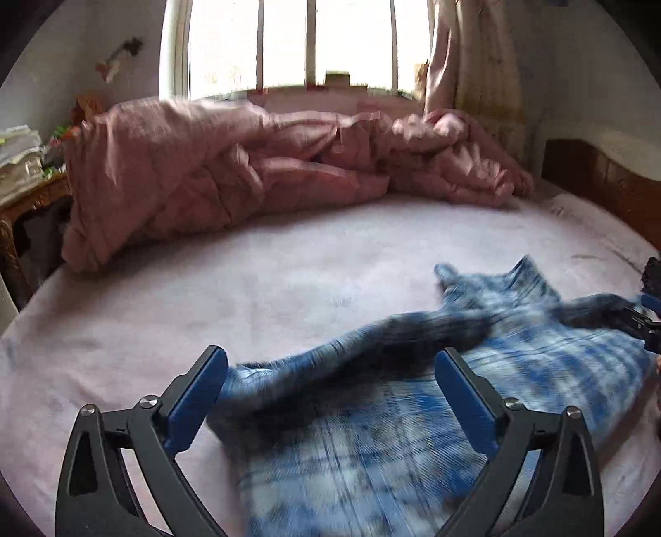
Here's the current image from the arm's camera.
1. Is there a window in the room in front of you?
Yes, behind the bed.
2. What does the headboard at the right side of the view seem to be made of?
The headboard seems to be made of brown wood.
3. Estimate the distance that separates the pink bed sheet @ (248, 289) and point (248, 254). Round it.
approx 9 cm
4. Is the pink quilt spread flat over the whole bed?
No, the pink quilt is bunched up along the far side of the bed.
